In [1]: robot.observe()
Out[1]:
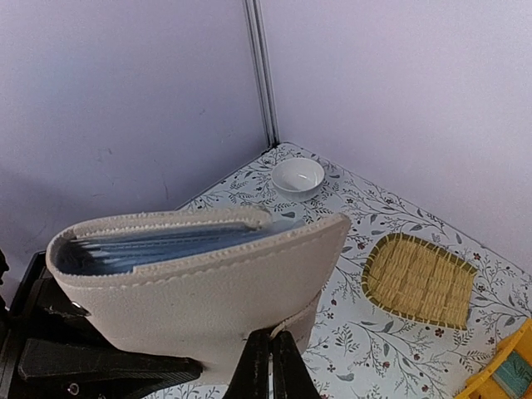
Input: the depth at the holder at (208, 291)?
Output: 6.8cm
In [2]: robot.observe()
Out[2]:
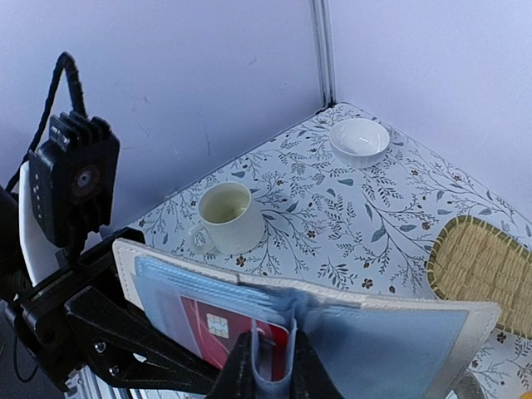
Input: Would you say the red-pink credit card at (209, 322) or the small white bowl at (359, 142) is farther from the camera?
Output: the small white bowl
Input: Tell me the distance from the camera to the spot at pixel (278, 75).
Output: 64.0cm
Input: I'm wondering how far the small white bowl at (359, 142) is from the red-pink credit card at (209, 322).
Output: 53.2cm
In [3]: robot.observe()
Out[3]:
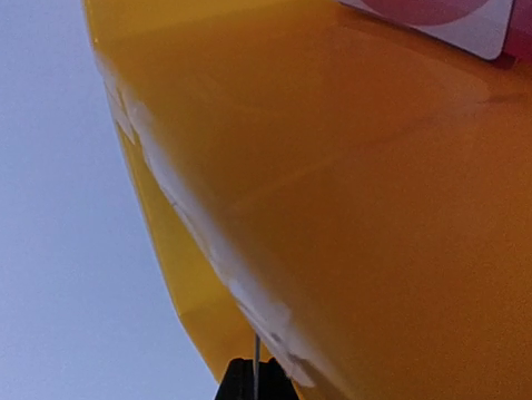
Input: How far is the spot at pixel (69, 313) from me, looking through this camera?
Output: 31.8cm
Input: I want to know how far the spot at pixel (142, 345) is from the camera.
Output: 37.8cm
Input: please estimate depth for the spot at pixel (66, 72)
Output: 24.5cm
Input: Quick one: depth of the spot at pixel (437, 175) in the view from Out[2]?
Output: 49.7cm
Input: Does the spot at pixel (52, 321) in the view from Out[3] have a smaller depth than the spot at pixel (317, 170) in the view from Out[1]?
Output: yes
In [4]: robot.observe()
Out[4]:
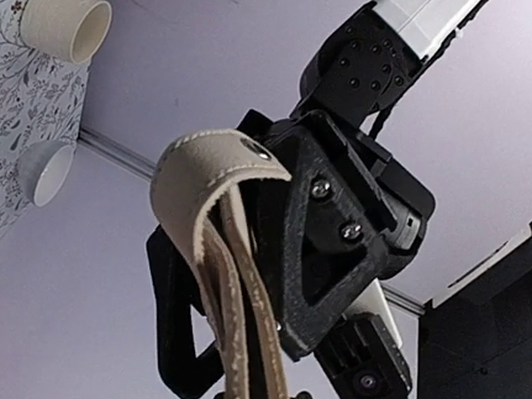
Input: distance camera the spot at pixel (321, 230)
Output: 16.2cm
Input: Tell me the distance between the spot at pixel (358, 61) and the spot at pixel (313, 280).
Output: 15.0cm
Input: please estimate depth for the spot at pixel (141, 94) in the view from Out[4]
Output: 81.6cm
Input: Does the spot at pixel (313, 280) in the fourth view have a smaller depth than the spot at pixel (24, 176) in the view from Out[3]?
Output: yes
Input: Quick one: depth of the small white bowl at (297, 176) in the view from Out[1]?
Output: 66.8cm
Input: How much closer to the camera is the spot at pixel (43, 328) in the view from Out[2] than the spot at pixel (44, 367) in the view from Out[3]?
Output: 23.4cm
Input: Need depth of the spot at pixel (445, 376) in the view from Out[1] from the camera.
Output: 32.4cm
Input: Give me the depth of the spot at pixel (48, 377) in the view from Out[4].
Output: 58.4cm
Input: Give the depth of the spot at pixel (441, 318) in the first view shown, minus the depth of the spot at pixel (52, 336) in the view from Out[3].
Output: 5.7cm
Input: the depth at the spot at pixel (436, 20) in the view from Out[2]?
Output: 36.0cm
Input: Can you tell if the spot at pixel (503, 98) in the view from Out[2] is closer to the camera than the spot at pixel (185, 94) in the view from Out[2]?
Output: yes
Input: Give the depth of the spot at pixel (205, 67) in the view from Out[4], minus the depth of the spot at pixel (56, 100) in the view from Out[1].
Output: 32.0cm
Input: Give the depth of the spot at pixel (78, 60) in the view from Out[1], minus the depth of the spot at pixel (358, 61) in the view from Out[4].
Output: 17.7cm
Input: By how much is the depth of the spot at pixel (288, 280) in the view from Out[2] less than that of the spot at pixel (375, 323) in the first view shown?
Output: 32.6cm
